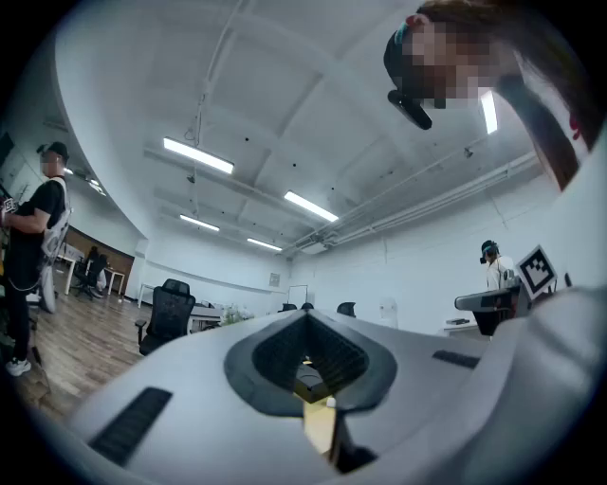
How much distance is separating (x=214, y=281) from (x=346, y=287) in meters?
4.282

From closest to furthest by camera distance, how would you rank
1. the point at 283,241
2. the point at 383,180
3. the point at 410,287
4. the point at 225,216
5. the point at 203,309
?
the point at 203,309
the point at 410,287
the point at 383,180
the point at 225,216
the point at 283,241

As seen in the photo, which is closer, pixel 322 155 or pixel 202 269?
pixel 322 155

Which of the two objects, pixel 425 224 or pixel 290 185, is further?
pixel 290 185

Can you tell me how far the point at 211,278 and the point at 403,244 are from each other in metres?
5.641

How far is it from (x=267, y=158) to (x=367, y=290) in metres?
3.494

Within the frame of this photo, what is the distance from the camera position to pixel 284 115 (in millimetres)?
1798

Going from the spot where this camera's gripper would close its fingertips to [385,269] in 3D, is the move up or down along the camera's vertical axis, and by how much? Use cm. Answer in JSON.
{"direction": "down", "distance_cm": 54.8}

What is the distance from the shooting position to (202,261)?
429.6 centimetres

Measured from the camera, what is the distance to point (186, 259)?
4.002m

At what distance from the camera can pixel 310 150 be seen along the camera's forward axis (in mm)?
2363

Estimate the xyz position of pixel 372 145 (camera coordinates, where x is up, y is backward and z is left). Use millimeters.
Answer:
(1739, -2138, -1236)

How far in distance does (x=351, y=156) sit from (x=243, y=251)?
4.694 metres

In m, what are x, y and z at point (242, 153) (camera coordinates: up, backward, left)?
(1.734, -2.428, 1.199)

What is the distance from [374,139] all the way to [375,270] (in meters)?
2.675

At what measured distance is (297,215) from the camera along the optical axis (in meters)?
3.809

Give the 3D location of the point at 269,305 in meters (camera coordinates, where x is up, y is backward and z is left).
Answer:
(-2.517, -5.284, 1.321)

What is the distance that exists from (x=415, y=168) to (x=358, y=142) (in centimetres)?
141.5

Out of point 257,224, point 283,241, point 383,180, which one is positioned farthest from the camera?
point 283,241

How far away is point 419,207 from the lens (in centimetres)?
208.4

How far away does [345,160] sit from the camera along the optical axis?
98.65 inches

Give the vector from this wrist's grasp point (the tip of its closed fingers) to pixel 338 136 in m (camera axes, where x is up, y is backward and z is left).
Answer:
(1.860, -1.984, -0.587)

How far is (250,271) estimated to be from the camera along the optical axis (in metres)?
5.188

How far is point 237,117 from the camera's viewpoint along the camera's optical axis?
5.839 ft

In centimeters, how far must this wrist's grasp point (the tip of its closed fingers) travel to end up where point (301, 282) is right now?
526.4

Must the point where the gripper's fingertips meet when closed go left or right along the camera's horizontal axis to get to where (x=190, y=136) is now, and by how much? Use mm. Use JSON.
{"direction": "left", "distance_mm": 1692}
